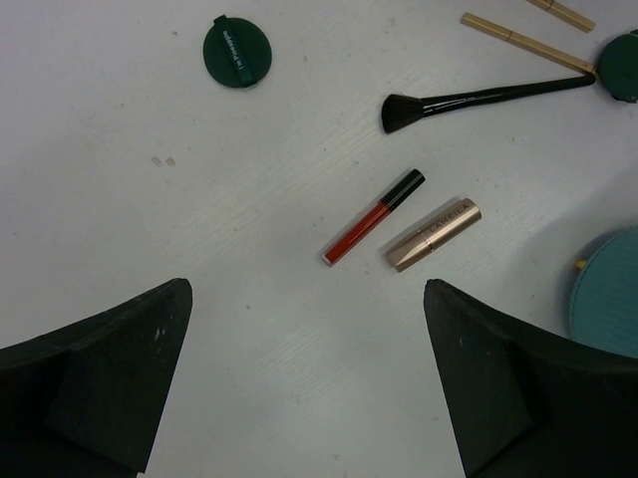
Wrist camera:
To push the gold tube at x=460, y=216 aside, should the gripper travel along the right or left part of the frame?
right
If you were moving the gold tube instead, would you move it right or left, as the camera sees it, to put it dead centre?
left
